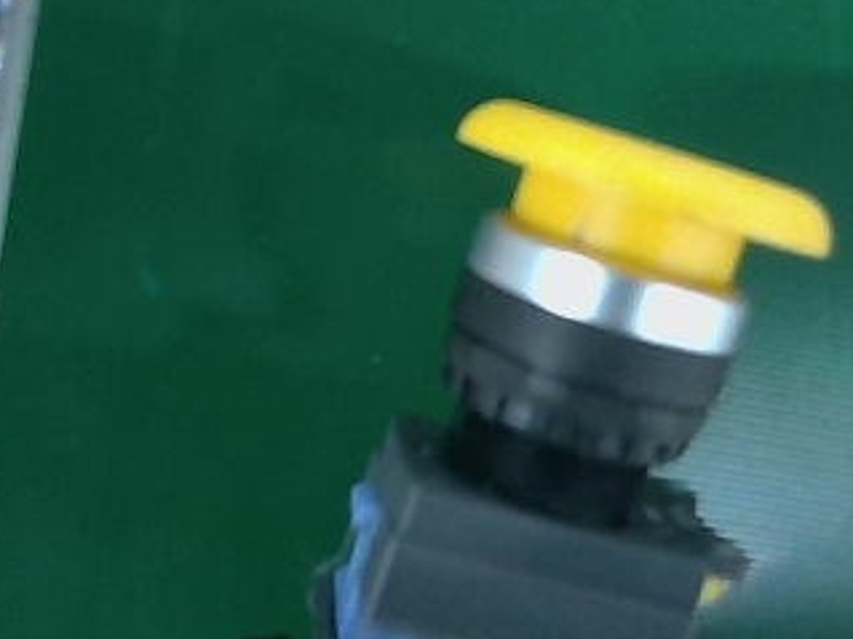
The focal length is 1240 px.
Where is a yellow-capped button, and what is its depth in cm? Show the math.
Position in the image: (659, 209)
Edges: (620, 264), (659, 145)
Apparent span = √((659 − 620)² + (264 − 145)²) = 125 px
Physical span ≈ 1.2 cm
Depth = focal length × physical span ÷ apparent span = 1240 × 1.2 ÷ 125 = 11.9 cm
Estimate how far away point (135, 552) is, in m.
0.17
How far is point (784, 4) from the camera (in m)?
0.17
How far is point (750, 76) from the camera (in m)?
0.17
